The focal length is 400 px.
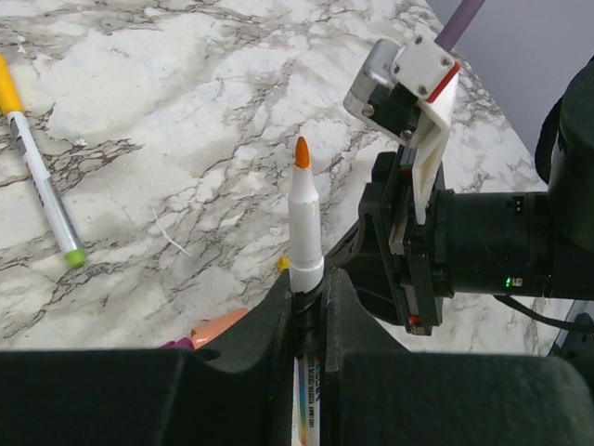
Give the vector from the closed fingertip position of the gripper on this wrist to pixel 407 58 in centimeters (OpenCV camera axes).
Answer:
(3.7, -8.5, 0.5)

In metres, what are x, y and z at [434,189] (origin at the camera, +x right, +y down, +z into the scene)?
(0.076, -0.019, 0.215)

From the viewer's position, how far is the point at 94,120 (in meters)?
0.291

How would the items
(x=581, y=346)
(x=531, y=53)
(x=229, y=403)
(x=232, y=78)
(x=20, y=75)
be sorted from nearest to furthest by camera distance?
(x=229, y=403)
(x=20, y=75)
(x=232, y=78)
(x=581, y=346)
(x=531, y=53)

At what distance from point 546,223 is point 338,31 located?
384mm

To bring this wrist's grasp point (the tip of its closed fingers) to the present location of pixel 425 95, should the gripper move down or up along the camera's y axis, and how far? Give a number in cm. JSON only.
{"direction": "up", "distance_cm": 7.1}

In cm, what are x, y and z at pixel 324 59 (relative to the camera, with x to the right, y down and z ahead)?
(3.1, -18.2, 44.7)

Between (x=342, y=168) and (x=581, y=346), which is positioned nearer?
(x=342, y=168)

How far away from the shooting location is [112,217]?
0.888 ft

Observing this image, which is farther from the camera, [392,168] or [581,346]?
[581,346]

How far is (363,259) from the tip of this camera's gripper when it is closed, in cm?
9.8

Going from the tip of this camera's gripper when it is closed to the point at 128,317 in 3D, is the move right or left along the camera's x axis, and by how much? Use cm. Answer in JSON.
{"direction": "left", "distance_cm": 10.7}

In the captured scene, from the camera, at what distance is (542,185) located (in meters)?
0.589

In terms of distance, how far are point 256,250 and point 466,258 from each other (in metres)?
0.162

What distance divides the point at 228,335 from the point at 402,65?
12.3 centimetres

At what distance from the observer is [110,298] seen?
250 mm

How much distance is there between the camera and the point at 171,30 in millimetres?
358

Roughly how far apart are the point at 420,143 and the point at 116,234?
197 millimetres

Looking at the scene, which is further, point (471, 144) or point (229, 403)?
point (471, 144)

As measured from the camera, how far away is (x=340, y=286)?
4.72 inches

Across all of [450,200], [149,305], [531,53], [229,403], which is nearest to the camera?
[229,403]

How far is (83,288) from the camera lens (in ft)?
0.807

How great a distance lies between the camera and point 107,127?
294mm

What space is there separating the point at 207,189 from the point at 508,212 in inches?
8.30

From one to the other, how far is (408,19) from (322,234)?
420 millimetres

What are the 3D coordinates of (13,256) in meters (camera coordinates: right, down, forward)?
(-0.157, 0.019, 0.237)

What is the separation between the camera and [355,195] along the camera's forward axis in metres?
0.385
